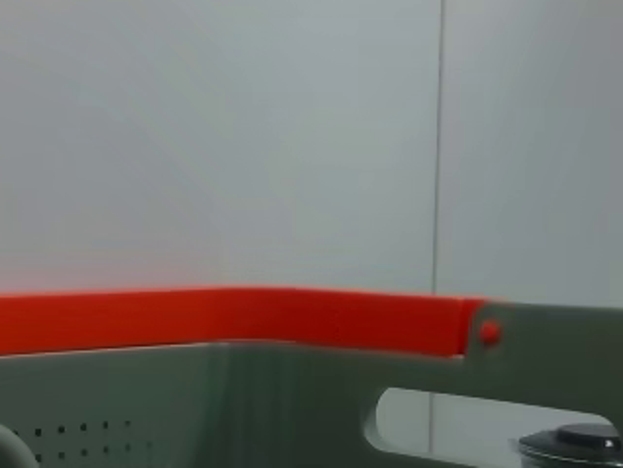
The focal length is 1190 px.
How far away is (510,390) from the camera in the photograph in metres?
0.44

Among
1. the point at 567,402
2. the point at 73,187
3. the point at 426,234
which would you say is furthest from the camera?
the point at 426,234

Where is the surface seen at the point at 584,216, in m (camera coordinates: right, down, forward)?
(0.167, -0.010, 0.754)

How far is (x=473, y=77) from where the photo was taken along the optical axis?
67.1 cm

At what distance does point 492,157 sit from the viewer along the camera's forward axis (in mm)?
687

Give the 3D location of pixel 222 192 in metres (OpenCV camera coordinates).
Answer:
(-0.041, -0.019, 0.544)

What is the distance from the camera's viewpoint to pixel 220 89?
0.54 m

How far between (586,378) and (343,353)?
0.360 ft

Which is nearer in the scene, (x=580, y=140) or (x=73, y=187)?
(x=73, y=187)

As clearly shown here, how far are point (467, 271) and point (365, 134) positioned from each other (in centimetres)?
11.3

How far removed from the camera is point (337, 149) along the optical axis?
59.7cm

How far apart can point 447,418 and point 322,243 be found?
13.9 centimetres

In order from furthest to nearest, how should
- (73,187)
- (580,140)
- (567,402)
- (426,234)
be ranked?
(580,140) > (426,234) > (73,187) > (567,402)

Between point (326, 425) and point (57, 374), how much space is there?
0.374ft

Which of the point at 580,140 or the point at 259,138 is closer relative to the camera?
the point at 259,138

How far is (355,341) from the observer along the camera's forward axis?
48.9 cm

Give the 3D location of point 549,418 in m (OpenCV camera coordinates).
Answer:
(0.143, 0.111, 0.725)

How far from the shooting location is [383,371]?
48.0 cm

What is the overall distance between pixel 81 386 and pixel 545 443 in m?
0.24

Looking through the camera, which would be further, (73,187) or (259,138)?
(259,138)

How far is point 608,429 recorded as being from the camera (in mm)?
602

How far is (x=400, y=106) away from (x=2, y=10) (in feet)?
0.77

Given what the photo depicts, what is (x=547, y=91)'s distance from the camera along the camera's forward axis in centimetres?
71.9
